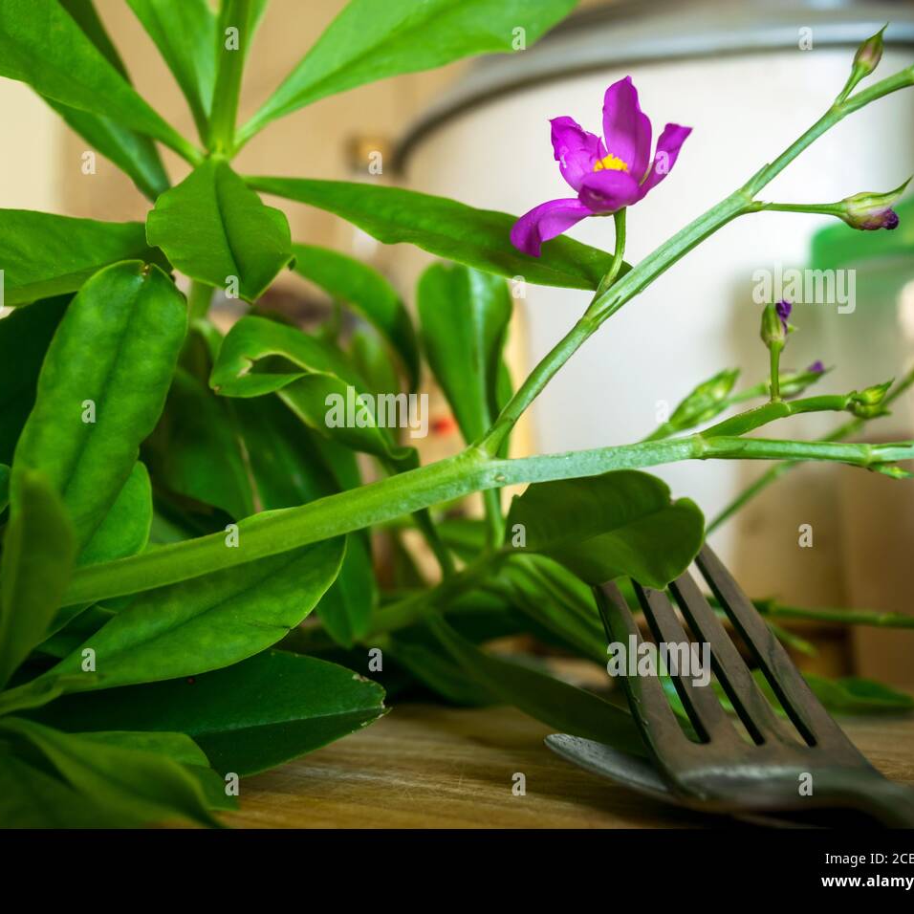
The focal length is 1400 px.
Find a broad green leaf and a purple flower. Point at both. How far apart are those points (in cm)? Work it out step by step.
Broad green leaf: at (444, 230), depth ≈ 20.6 cm
Purple flower: at (600, 166), depth ≈ 19.5 cm
Gap in the image plane ≈ 2.2 cm
Depth gap = 20.6 − 19.5 = 1.1 cm
Total distance = √(gap in the image plane² + depth gap²) = √(2.2² + 1.1²) = 2.5 cm
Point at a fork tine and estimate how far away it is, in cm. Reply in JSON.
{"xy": [773, 658], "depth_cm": 20.7}
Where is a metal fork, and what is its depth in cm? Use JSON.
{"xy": [772, 740], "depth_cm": 18.8}
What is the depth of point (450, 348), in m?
0.258
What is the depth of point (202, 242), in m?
0.193
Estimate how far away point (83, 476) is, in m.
0.179
